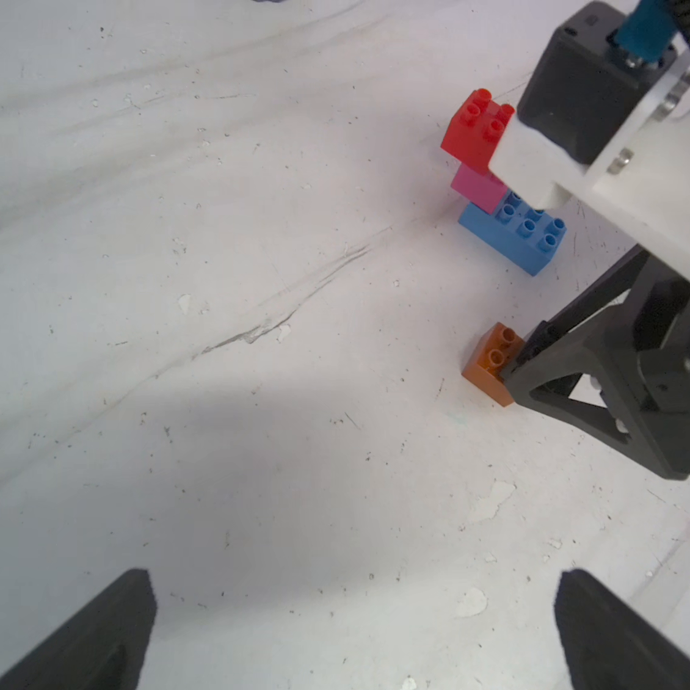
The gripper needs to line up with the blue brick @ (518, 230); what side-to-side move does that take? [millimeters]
right: 101 millimeters
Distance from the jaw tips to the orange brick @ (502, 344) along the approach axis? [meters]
about 0.149 meters
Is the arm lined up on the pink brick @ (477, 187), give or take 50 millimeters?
no
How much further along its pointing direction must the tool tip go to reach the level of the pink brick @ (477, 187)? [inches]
about 8.2 inches
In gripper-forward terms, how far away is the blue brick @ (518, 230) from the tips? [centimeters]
about 20.8 centimeters
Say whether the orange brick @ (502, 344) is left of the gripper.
no
